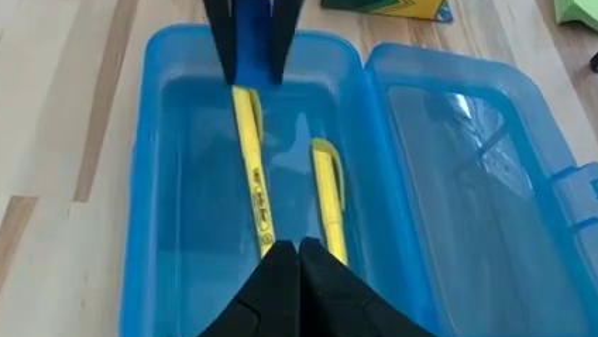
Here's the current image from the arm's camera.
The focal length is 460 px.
**Need depth of the blue pen located at 250,37 from the camera.**
Approximately 22.1 centimeters.

**What is the distance between the camera and the surface at 515,100?**
Approximately 37.3 centimeters.

**What's the depth of the surface at 323,28 in this frame?**
Approximately 38.1 centimeters.

**What's the distance from my viewpoint to the surface at 418,243?**
Approximately 26.5 centimeters.

**How far is the surface at 251,213 from me, looking through this camera?**
Approximately 27.5 centimeters.

